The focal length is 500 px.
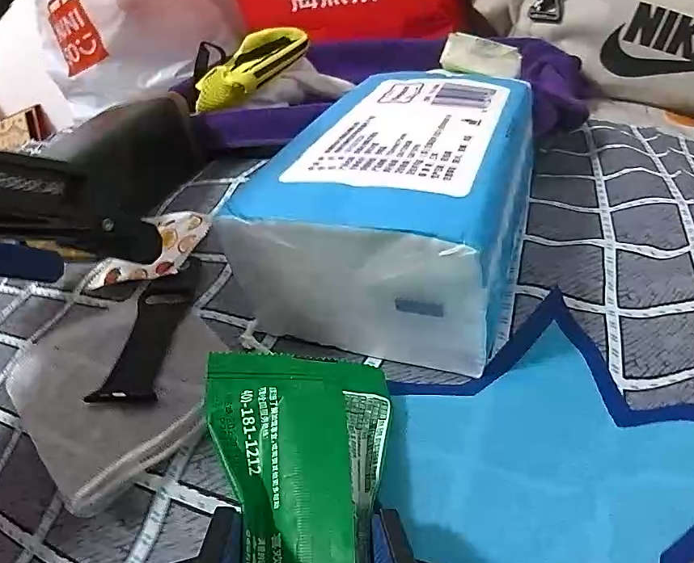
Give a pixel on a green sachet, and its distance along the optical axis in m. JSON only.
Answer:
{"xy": [310, 558], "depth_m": 0.087}

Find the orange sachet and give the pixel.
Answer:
(167,245)

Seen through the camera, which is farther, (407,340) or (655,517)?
(407,340)

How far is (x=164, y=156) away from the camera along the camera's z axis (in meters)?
0.311

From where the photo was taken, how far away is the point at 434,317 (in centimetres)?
15.2

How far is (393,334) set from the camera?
163 mm

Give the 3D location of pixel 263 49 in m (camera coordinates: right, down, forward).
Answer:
(-0.065, -0.200, 0.388)

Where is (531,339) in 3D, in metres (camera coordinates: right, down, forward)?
(0.066, 0.018, 0.171)

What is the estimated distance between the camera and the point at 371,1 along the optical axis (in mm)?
443

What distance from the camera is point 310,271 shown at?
0.528ft

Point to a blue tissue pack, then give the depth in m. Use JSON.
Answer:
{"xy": [395, 210], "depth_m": 0.144}

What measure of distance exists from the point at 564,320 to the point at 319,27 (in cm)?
42.8

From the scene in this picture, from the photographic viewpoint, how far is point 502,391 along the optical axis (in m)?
0.153

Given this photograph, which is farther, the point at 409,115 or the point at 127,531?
the point at 409,115

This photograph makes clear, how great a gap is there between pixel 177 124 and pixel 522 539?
0.314m

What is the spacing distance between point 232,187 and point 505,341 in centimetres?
20.1

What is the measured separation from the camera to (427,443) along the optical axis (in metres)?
0.141

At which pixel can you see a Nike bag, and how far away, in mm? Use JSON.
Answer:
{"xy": [660, 39], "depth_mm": 332}

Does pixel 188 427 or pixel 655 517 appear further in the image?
pixel 188 427

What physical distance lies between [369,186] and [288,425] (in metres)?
0.080

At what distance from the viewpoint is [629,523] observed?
10.5 centimetres

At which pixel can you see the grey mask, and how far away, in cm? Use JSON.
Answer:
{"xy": [110, 403], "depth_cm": 17.3}
